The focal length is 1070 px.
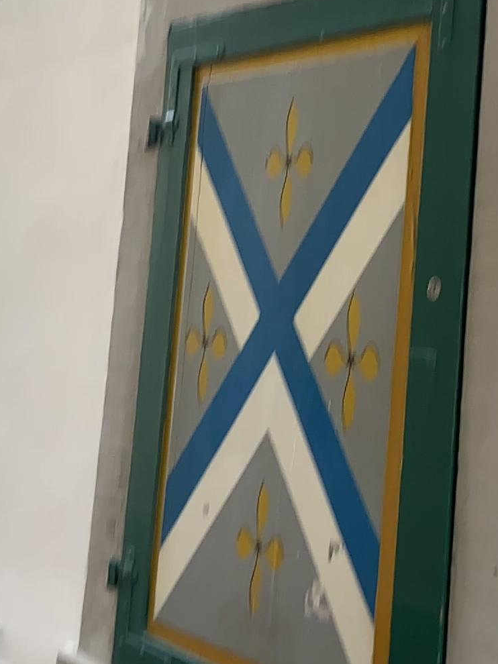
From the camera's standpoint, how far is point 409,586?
1.88 metres

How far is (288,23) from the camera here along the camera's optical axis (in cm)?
224

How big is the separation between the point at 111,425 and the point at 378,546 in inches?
36.5

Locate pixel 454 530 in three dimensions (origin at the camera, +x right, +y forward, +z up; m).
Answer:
(0.34, 1.81, -0.33)

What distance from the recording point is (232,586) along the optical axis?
2.22 meters

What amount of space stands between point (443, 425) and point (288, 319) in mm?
457

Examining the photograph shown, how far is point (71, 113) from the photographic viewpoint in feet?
9.43

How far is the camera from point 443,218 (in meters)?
1.86

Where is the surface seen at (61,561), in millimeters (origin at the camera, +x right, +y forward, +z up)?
(-465, 2753, -568)

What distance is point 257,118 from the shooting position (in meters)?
2.30

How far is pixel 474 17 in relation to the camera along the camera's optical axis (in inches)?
72.8

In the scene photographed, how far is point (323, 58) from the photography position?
215cm

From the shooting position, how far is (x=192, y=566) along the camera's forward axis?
92.0 inches

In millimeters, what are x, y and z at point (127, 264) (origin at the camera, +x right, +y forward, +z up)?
(-299, 2640, 167)
